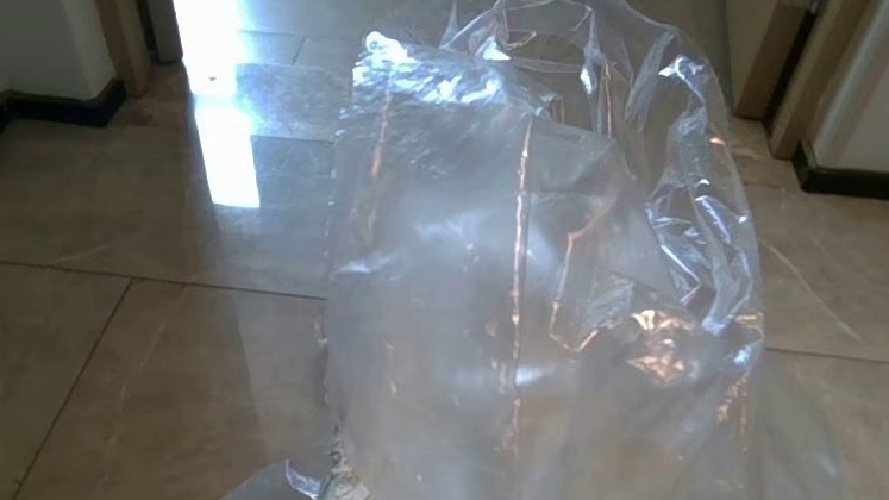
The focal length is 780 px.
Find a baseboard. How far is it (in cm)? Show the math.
Pixel: (92, 113)
Endpoints: (10, 115), (124, 101)
Apparent size = √((124 - 10)² + (115 - 101)²) = 115 px
True size ≈ 19.9 cm
Depth = focal length × true size / apparent size = 780 × 19.9 / 115 = 135.0 cm
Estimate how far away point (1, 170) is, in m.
1.27
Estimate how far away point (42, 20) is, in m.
1.25
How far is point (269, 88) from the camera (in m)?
1.46
